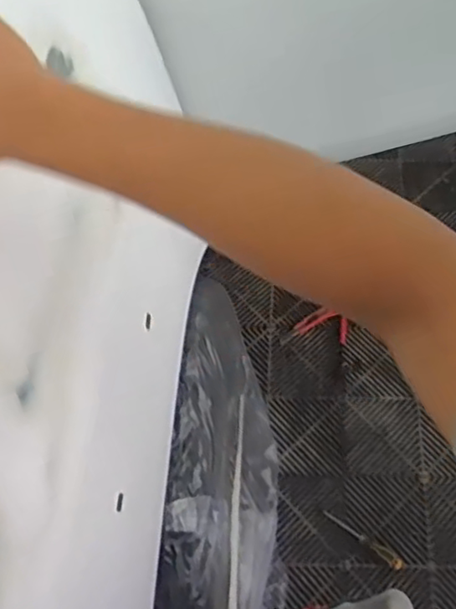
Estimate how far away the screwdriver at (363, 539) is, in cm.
147.0
